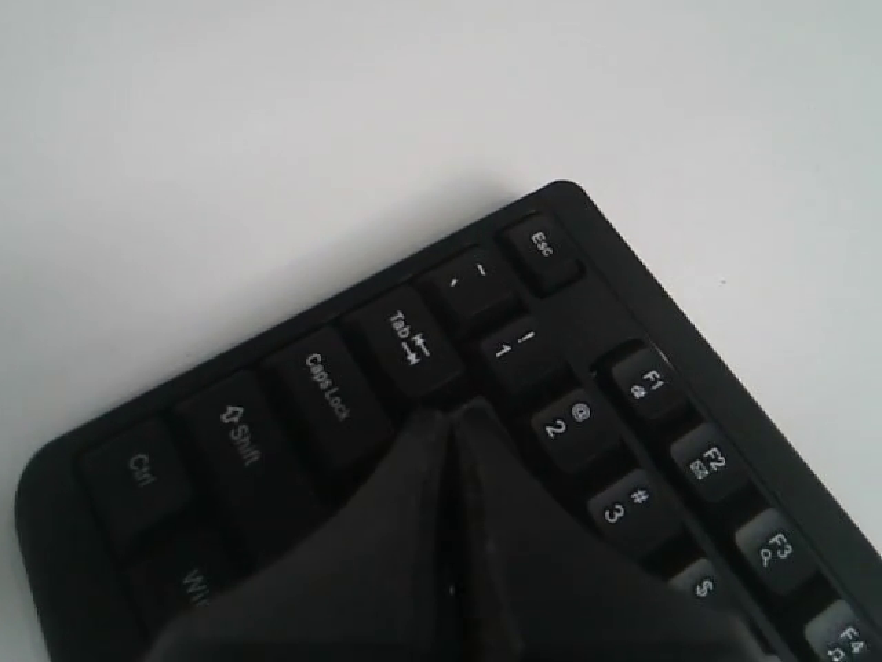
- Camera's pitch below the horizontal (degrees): 67
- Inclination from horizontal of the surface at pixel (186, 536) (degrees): 3
